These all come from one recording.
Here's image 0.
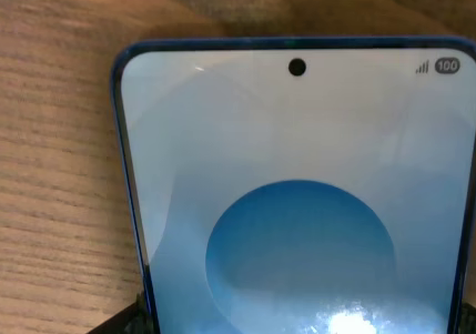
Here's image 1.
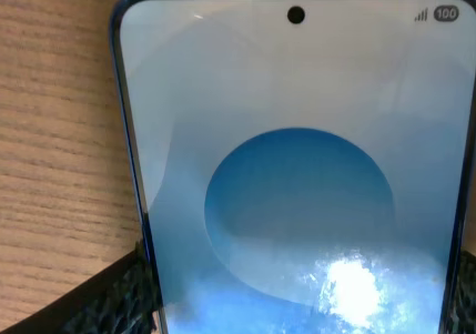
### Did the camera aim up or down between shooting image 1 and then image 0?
up

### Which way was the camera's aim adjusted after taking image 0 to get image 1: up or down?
down

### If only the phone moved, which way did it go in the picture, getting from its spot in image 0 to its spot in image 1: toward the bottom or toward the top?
toward the top

